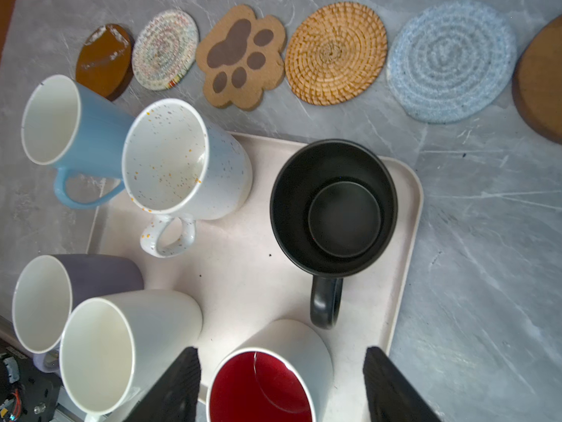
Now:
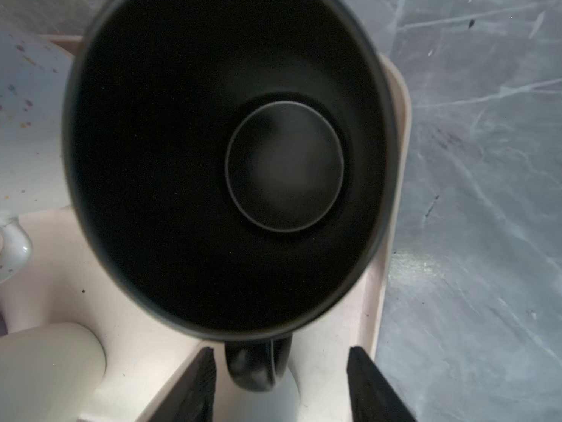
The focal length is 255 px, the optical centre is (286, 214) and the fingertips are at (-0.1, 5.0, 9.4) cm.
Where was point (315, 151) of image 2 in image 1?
[364, 212]
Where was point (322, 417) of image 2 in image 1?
[347, 399]
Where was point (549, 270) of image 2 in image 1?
[518, 314]
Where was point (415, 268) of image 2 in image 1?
[422, 297]
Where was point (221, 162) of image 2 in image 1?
[307, 210]
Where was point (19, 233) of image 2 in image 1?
[193, 229]
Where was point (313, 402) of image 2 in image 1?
[341, 386]
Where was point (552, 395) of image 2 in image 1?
[525, 416]
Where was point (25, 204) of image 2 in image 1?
[209, 213]
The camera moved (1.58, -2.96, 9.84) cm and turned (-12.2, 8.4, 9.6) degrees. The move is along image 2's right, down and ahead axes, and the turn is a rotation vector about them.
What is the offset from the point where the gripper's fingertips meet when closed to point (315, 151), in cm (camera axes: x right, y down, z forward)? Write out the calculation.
In image 1: (364, 212)
Lens distortion: small
With the camera's turn undone = (364, 212) rotated by (12.2, -8.4, -9.6) degrees = (320, 148)
Parallax in x = 320 - 315 = 5 px, too small to triangulate
Estimated depth ~ 14.3 cm
Right of the camera ~ 1.7 cm
Down from the camera ~ -3.3 cm
From the fingertips = (right, down, depth) - fingertips = (1.7, -3.3, 14.3) - (-0.1, 5.0, 9.4) = (1.8, -8.3, 4.9) cm
Between the fingers? no
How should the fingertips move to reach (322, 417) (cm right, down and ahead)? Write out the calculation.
In image 1: (347, 399)
Lens distortion: small
With the camera's turn undone = (347, 399) rotated by (12.2, -8.4, -9.6) degrees = (326, 315)
Parallax in y = 315 - 417 = -102 px
Pixels from centre = 315 - 214 = 101 px
Depth = (focal length * move down - pixels from centre * move ahead) / parallax = (255 * (-2.96) - 101 * 9.84) / (-102) = (-754.8 - 993.84) / (-102) = -1748.64 / (-102) = 17.1 cm
Right of the camera ~ 2.5 cm
Down from the camera ~ 12.7 cm
From the fingertips = (right, down, depth) - fingertips = (2.5, 12.7, 17.1) - (-0.1, 5.0, 9.4) = (2.6, 7.7, 7.7) cm
Between the fingers? no
